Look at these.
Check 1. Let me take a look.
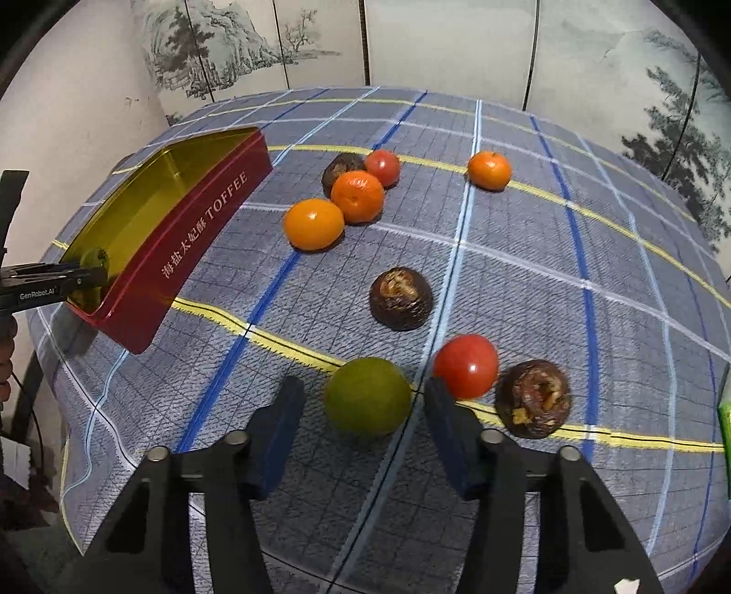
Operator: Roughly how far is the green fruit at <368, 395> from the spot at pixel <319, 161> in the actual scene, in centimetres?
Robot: around 25.0 cm
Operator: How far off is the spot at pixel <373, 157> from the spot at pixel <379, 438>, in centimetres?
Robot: around 20.5 cm
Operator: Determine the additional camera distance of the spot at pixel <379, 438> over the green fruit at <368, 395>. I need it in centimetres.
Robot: around 2.2 cm
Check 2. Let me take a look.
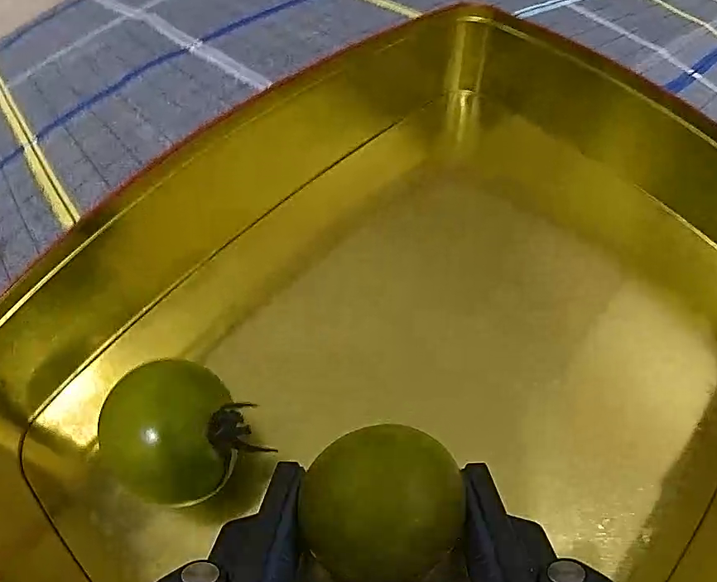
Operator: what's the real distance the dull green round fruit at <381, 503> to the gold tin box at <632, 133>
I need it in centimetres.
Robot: around 16.2 cm
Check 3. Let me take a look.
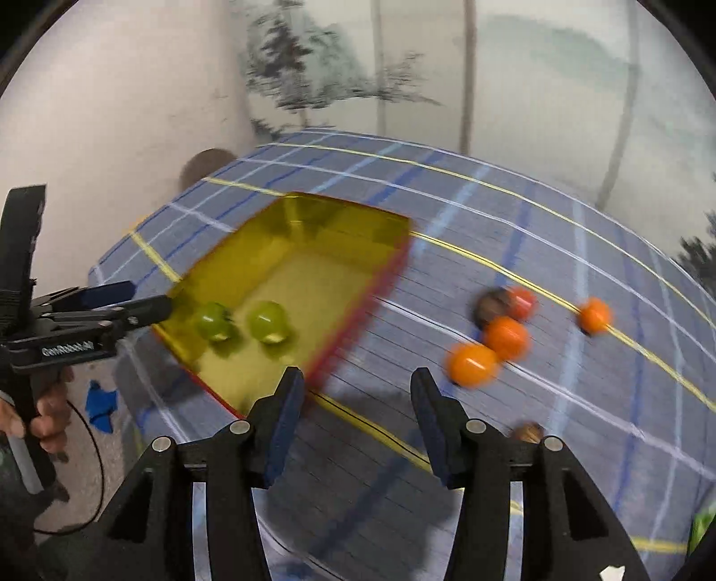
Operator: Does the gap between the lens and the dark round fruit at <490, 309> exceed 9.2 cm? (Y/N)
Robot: Y
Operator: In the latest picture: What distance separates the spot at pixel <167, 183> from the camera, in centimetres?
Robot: around 127.7 cm
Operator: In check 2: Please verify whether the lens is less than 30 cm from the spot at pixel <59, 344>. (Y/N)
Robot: Y
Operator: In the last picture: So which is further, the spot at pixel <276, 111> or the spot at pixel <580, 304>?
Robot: the spot at pixel <276, 111>
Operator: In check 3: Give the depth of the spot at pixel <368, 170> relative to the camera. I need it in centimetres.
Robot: around 46.1 cm
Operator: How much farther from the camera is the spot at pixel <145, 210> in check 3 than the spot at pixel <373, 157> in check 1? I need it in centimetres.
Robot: 103.7 cm
